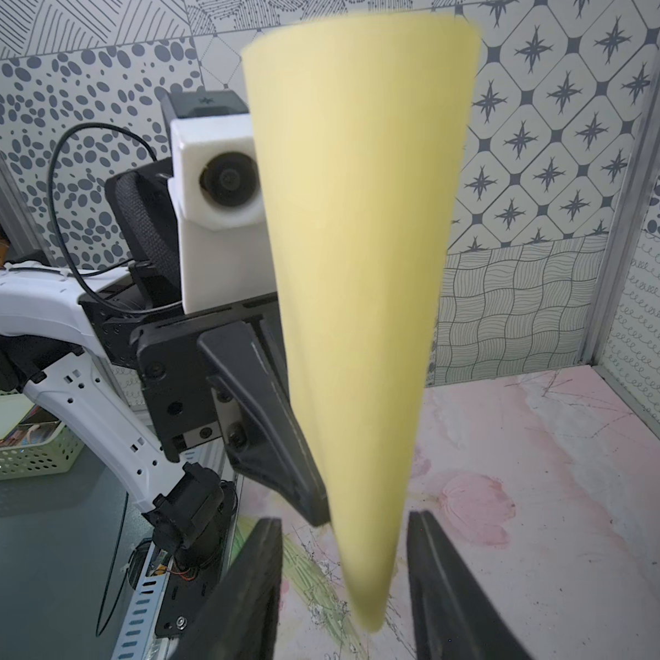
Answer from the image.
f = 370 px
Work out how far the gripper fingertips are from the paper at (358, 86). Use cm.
9.2 centimeters.
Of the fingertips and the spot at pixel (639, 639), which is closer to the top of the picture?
The fingertips.
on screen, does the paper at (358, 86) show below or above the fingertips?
Above.
